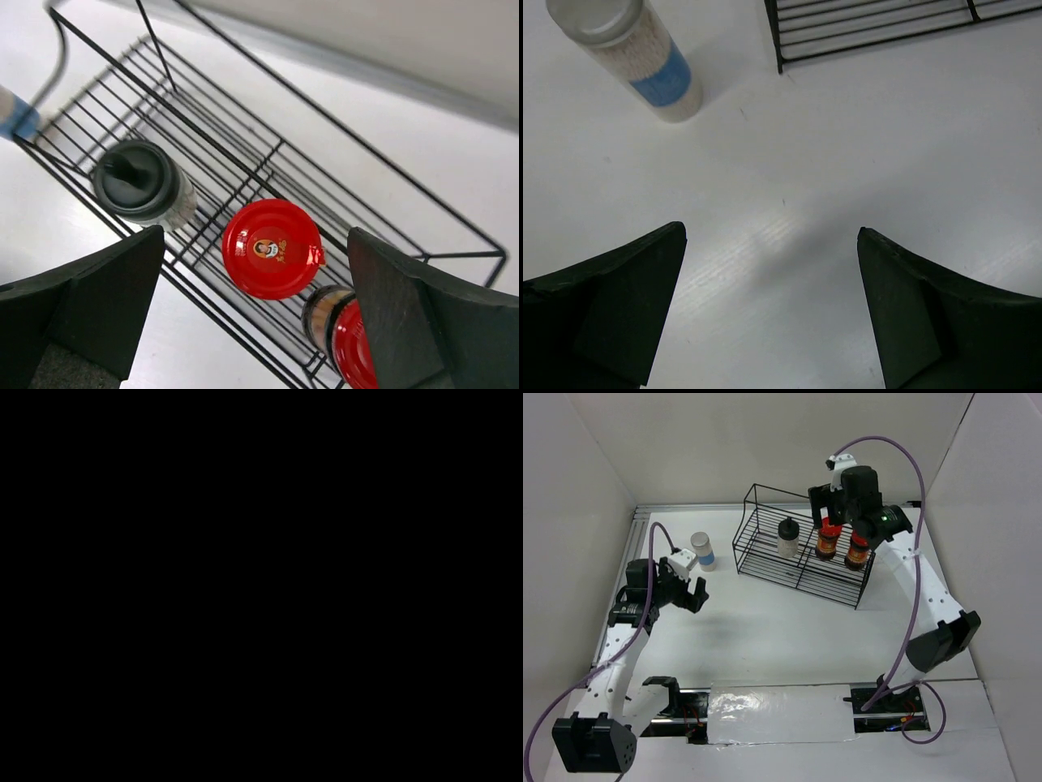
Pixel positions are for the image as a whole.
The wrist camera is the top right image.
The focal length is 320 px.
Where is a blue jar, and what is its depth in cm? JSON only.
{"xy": [635, 62], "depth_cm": 23.5}
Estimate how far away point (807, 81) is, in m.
0.34
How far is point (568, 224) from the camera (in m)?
0.33
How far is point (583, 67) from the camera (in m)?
0.35
